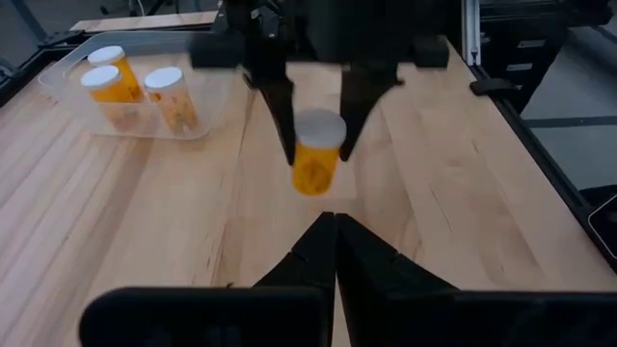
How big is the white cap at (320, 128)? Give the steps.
Actual size: about 4.0 cm
Edges: (295, 128), (345, 128)
Size in pixels = 345 - 295 = 50 px
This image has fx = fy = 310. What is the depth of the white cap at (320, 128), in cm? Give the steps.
Depth = focal length * actual size / size in pixels = 310 * 4.0 / 50 = 24.8 cm
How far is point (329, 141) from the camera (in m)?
0.241
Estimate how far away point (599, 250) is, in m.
0.278
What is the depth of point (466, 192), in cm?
33.0
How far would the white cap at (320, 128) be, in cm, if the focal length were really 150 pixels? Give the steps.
Depth = focal length * actual size / size in pixels = 150 * 4.0 / 50 = 12.0 cm
